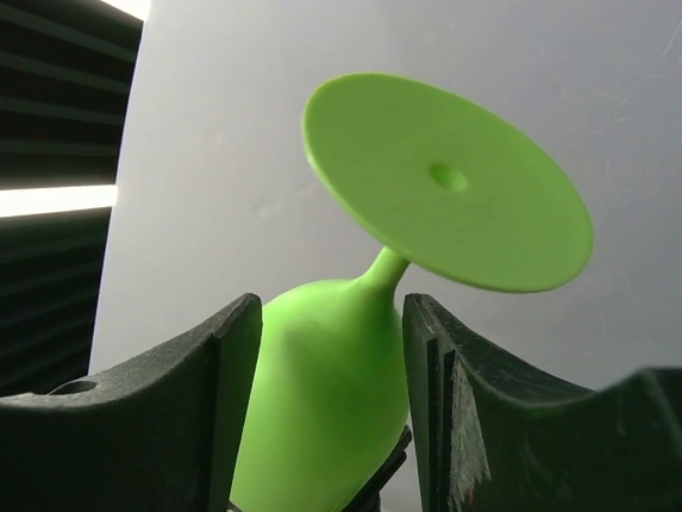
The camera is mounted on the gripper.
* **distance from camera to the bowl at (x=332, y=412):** 15 cm
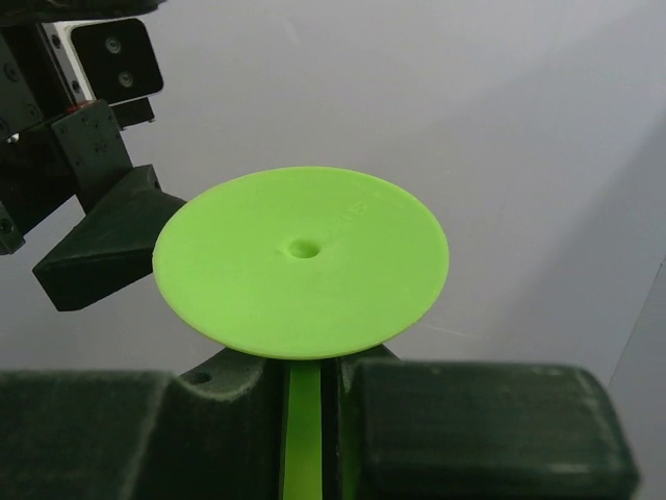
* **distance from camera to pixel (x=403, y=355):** 61 cm
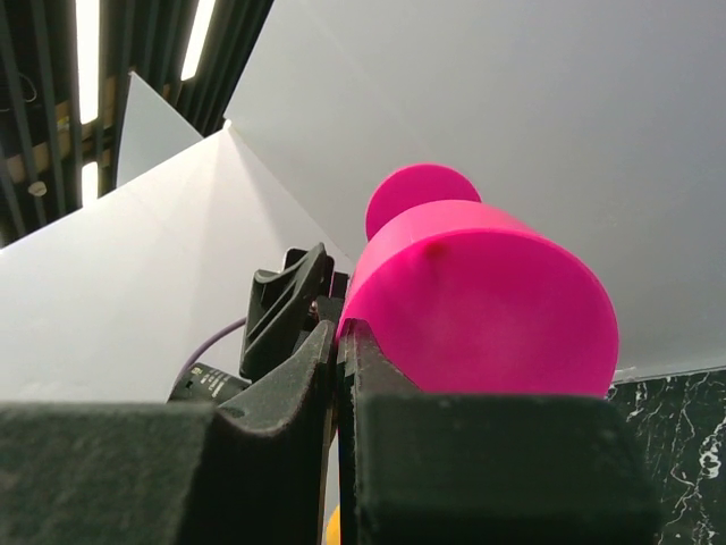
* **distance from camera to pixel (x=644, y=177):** 64 cm
